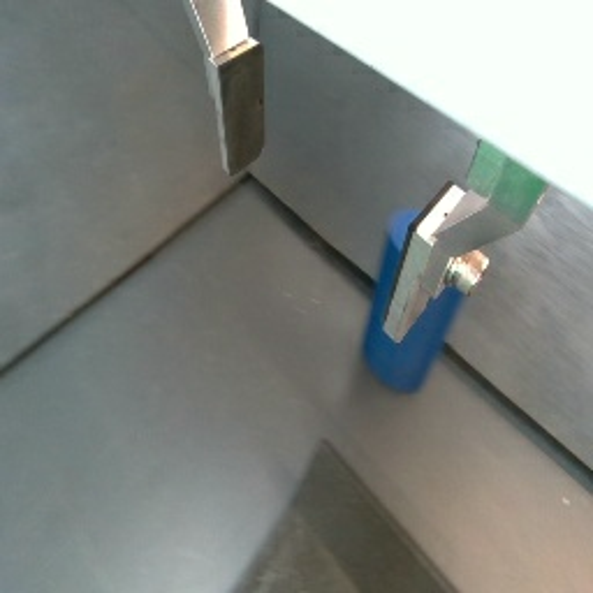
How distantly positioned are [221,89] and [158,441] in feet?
0.621

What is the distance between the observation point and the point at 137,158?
12.61 inches

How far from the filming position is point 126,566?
0.219 m

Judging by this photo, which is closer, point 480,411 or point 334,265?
point 480,411

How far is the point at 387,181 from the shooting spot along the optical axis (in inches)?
12.10

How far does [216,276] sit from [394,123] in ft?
0.600

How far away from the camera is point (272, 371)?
28.3 centimetres

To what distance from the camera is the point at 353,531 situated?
0.210 metres

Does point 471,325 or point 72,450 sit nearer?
point 72,450

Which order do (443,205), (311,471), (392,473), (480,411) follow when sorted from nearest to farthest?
(443,205) → (311,471) → (392,473) → (480,411)

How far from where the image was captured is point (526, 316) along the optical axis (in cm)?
25.8

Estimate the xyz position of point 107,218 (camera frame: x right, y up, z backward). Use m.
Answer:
(-0.156, 0.052, -0.309)

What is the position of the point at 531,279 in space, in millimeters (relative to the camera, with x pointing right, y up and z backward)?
(173, 11, -257)

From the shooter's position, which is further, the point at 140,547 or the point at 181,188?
the point at 181,188

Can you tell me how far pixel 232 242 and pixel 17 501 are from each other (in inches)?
8.58

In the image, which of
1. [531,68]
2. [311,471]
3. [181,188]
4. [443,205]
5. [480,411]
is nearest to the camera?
[531,68]

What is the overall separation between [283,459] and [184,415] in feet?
0.252

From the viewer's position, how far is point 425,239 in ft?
0.370

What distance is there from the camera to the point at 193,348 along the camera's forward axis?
0.291 metres

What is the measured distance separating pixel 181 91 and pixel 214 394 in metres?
0.216

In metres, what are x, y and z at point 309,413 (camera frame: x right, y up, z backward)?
(0.015, -0.063, -0.267)

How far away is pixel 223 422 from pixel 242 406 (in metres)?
0.016

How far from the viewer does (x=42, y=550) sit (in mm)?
222
